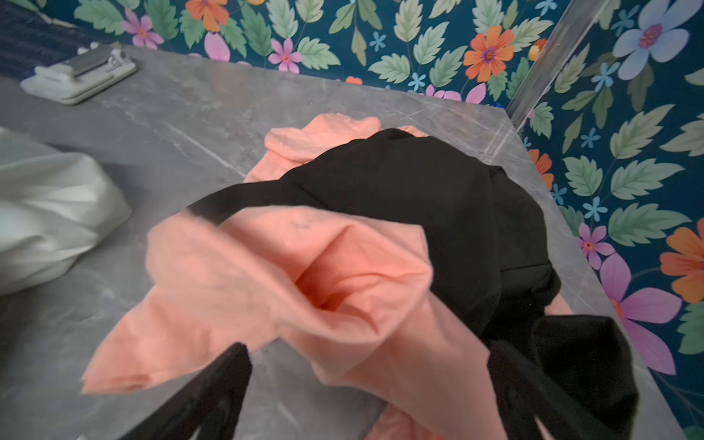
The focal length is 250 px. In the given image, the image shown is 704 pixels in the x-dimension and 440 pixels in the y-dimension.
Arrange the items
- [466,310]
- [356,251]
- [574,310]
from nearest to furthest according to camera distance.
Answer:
[356,251] → [466,310] → [574,310]

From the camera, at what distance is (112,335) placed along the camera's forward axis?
0.154 meters

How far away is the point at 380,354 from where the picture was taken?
0.136 meters

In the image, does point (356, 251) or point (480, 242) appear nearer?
point (356, 251)

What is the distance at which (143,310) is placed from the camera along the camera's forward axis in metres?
0.158

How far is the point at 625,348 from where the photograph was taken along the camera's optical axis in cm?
12.9

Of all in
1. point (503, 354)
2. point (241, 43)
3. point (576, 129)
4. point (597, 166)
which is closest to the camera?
point (503, 354)

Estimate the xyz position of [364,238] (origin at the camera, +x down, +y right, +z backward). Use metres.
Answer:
(0.014, -0.002, -0.138)

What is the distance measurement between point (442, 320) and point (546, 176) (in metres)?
0.446

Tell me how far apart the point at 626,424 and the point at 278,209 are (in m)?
0.205

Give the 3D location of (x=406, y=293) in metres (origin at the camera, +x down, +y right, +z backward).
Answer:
(0.039, 0.020, -0.127)

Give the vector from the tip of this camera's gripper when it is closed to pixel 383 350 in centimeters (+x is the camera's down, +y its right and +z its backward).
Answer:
(2.0, 0.9, -4.1)

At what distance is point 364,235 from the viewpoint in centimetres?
13.7

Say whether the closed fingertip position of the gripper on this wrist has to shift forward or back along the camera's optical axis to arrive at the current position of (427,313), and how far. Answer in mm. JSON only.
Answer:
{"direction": "forward", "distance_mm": 36}

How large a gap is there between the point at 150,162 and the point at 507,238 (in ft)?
1.251

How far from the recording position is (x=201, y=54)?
0.458 meters

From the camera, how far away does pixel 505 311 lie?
0.627ft

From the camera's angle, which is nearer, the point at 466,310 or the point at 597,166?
the point at 466,310

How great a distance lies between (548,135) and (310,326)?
0.531m

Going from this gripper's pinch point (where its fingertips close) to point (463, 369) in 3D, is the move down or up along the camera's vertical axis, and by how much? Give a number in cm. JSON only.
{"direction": "down", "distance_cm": 2.5}

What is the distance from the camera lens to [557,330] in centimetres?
15.2

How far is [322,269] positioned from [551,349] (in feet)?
0.503

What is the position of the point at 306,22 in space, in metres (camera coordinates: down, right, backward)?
(-0.305, -0.106, -0.423)

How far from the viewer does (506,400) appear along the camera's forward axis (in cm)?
8.1

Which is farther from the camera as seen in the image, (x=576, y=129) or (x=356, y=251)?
(x=576, y=129)

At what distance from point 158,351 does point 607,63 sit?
60.2 centimetres

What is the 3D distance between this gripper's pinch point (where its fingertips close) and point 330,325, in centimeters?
2.4
